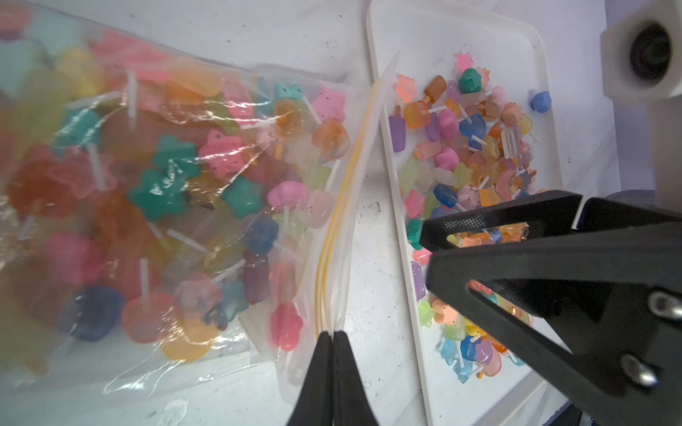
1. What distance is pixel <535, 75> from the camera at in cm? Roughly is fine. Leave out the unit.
30
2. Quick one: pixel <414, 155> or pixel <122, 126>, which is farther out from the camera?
pixel <414, 155>
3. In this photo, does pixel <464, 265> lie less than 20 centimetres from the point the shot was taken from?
yes
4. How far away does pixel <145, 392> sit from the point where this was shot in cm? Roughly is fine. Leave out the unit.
12
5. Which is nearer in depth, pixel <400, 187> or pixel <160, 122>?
pixel <160, 122>
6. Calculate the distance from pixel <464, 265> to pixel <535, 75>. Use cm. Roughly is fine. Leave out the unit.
35
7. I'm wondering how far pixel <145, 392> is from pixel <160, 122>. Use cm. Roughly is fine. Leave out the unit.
13
